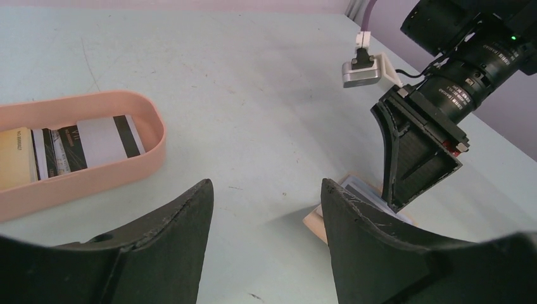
hmm, the peach oval tray @ 54,113... left of my hand or right?
Left.
how far do I still have to push forward to be even with the peach oval tray @ 54,113
Use cm. A rough figure will do.
Approximately 13cm.
